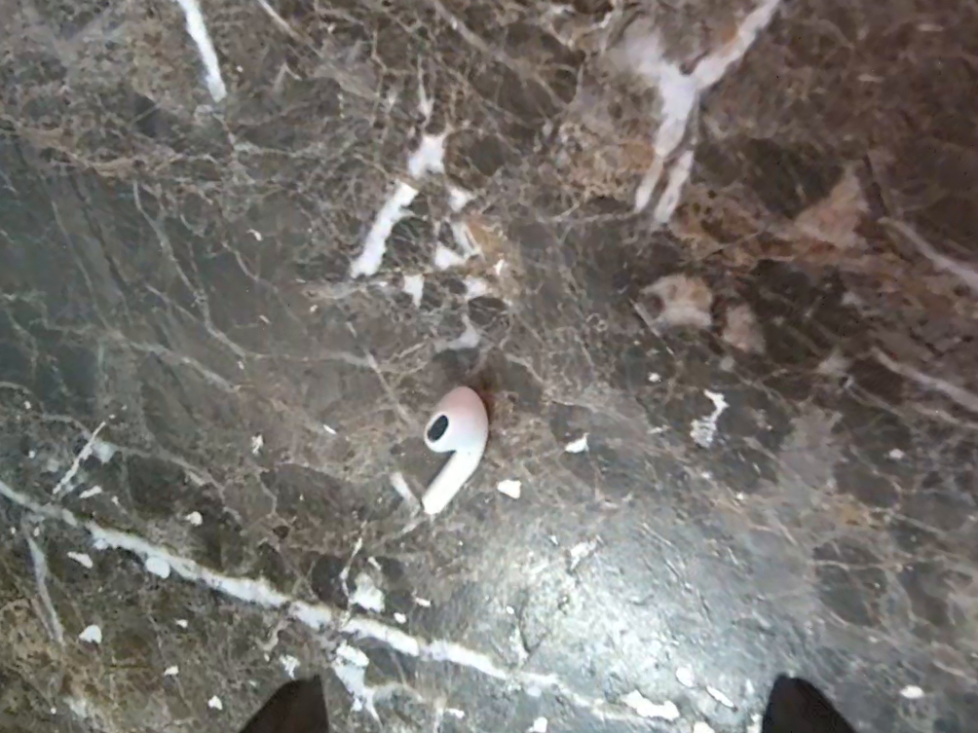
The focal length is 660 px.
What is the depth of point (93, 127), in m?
0.176
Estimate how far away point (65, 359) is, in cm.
18.9
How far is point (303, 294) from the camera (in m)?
0.169
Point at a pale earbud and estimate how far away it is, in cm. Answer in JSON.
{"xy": [460, 423], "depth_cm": 14.9}
